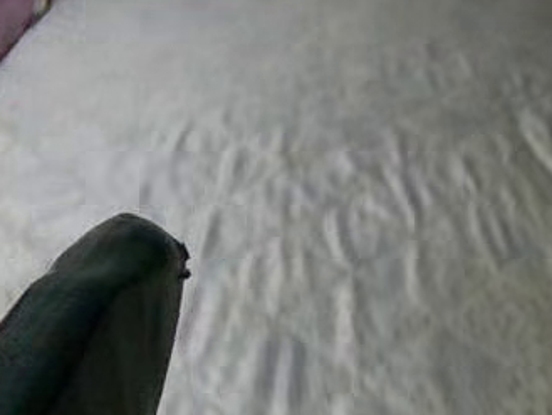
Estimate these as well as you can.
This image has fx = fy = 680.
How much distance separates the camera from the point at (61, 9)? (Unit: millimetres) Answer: I'd say 1320 millimetres.
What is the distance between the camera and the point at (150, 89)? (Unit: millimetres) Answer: Estimated at 1024 millimetres.
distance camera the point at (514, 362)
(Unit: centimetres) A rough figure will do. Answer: Around 56 centimetres.
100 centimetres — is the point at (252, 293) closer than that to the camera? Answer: yes
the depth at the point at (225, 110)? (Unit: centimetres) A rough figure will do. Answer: Estimated at 96 centimetres.
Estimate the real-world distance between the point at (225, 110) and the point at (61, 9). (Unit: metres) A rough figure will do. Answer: Roughly 0.53 metres.
